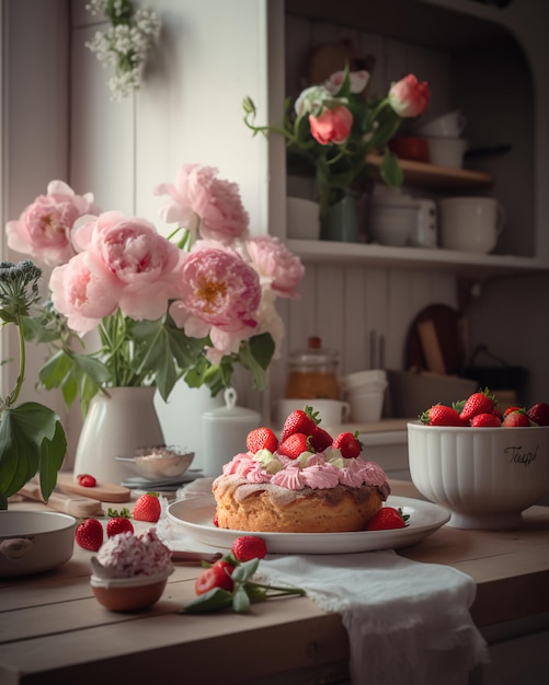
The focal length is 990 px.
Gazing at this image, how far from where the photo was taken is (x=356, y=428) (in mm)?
2154

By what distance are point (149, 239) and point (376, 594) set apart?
2.64 feet

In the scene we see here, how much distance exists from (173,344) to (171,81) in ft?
2.43

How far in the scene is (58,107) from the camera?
91.4 inches

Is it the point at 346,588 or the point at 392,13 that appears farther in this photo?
the point at 392,13

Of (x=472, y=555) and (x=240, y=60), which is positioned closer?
(x=472, y=555)

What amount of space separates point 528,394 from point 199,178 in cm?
133

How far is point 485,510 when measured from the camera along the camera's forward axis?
1247mm

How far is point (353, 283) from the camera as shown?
2508 mm

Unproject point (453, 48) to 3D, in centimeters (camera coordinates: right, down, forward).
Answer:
(50, -83, 279)

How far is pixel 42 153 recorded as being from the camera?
7.45ft

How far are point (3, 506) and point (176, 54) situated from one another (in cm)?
129

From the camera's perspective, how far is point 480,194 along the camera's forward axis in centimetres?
276

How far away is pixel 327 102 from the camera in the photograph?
197 centimetres

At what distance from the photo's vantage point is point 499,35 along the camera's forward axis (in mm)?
2688

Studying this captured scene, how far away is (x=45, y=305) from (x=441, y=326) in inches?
48.8

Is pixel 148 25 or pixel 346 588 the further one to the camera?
pixel 148 25

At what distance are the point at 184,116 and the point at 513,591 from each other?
4.79 feet

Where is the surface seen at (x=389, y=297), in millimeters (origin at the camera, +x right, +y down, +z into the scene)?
(301, -119, 2586)

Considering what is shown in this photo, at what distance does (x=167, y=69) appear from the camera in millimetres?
2205

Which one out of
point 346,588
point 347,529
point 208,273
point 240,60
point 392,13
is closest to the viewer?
point 346,588

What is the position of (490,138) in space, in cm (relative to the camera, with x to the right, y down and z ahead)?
(60, -57, 276)

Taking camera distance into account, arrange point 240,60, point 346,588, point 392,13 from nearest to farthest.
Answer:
point 346,588
point 240,60
point 392,13
